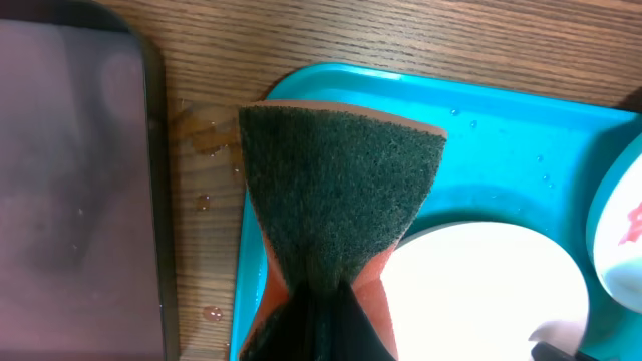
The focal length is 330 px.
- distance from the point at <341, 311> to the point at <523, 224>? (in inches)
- 8.7 in.
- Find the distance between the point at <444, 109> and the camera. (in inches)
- 8.3 in.
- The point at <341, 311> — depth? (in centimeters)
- 7.2 cm.
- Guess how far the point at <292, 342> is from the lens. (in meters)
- 0.060 m.
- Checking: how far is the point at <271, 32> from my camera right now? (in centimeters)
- 19.3 cm.
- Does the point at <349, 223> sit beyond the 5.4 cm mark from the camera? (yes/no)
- Yes.
